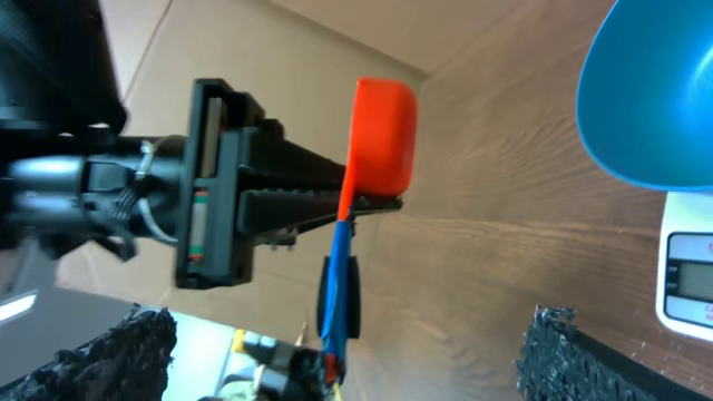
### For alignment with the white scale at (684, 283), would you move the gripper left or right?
right

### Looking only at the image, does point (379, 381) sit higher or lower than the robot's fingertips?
lower

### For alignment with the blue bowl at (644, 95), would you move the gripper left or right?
right

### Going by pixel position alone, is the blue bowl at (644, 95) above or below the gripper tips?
above

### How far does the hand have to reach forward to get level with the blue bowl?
approx. 17.8 centimetres

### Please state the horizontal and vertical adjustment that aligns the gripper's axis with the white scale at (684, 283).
right by 20.8 centimetres / down by 7.1 centimetres

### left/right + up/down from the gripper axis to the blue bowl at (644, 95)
right by 19.4 centimetres / up by 3.4 centimetres

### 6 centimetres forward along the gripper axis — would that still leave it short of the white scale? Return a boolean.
true

